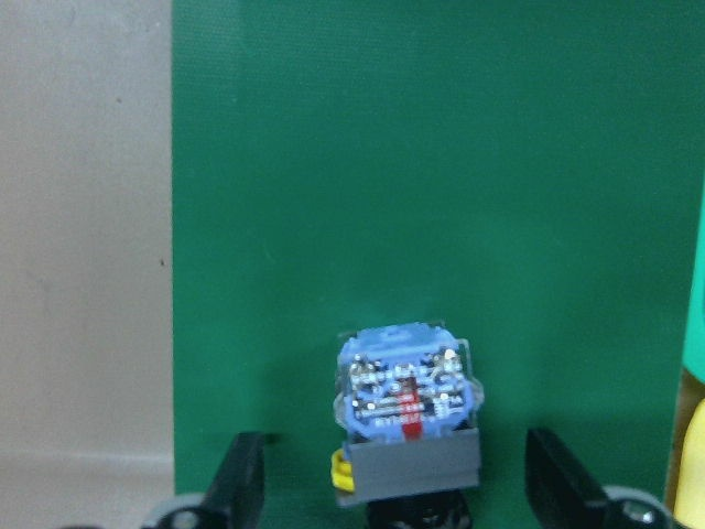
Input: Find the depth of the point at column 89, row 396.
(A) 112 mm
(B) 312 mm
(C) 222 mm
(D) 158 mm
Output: C
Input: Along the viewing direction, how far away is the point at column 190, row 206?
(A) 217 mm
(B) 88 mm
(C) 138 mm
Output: C
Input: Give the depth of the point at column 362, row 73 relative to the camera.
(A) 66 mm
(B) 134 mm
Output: B
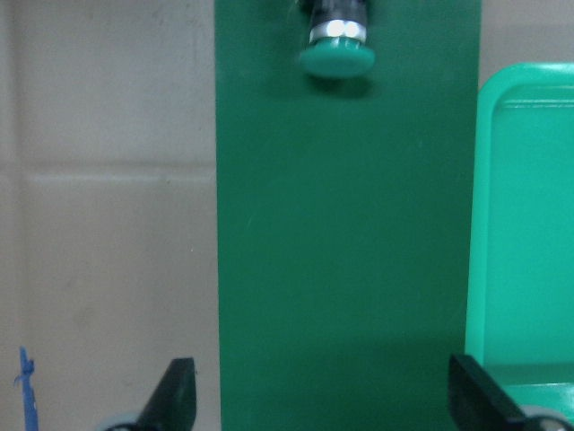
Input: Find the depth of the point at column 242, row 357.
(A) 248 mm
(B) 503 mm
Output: A
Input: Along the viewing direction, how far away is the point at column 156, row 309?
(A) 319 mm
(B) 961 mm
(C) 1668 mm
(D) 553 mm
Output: A
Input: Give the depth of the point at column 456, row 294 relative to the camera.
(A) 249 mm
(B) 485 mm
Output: A
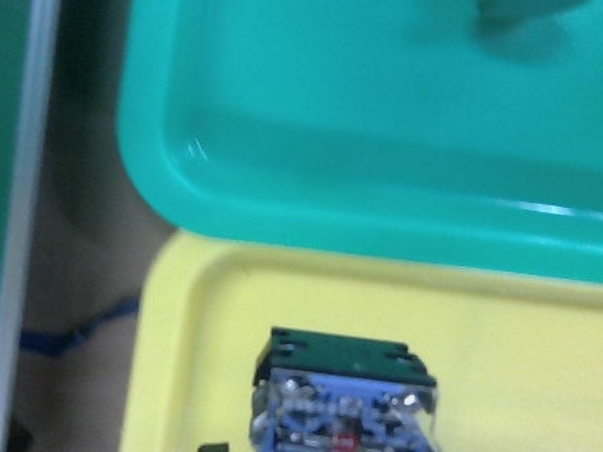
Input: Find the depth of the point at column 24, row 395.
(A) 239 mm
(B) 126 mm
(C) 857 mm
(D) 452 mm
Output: A
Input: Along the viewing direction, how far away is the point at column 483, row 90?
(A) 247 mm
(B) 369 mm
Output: A
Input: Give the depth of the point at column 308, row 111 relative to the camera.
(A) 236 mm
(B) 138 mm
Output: A
